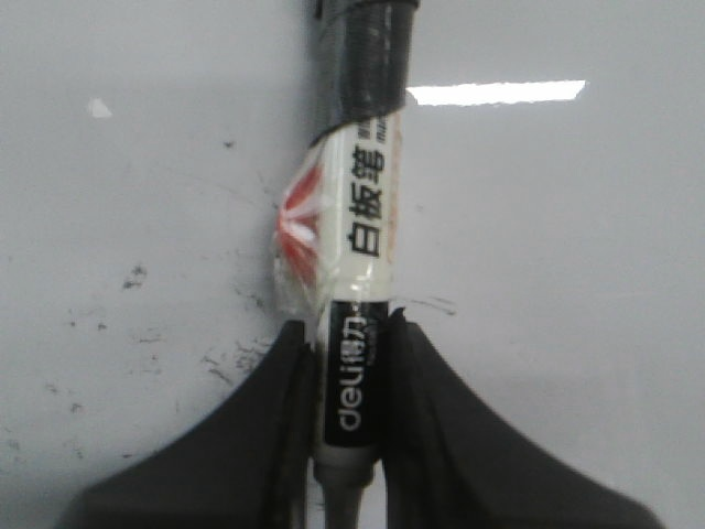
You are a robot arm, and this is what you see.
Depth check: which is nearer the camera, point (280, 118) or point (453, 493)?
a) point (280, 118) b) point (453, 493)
b
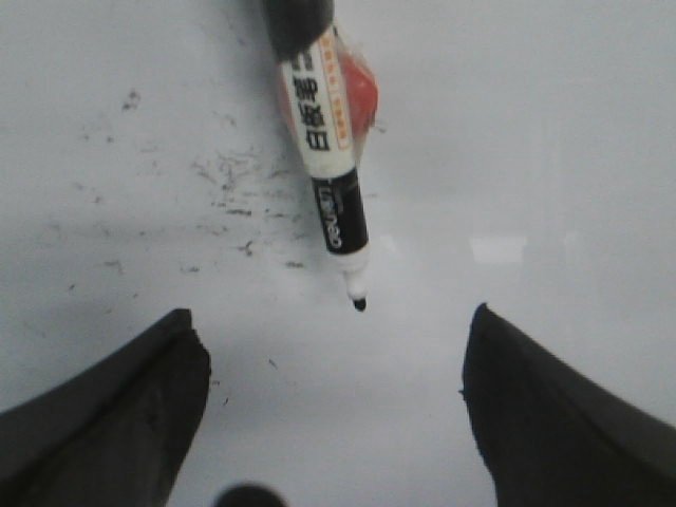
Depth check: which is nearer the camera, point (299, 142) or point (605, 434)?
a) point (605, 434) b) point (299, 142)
a
